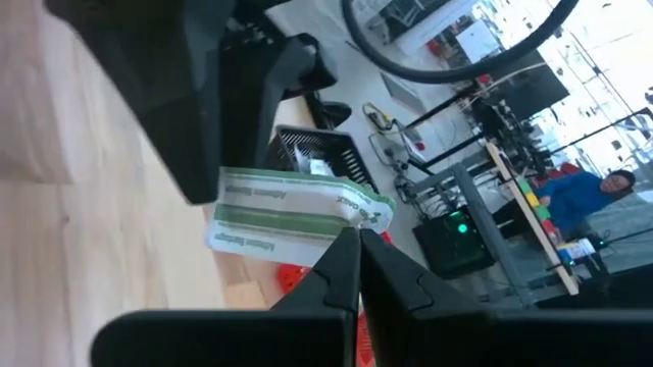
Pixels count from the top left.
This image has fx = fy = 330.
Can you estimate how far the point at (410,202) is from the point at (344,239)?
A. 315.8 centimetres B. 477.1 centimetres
A
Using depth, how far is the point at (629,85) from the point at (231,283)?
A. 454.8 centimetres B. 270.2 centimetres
A
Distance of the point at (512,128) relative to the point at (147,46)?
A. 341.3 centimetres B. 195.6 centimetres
A
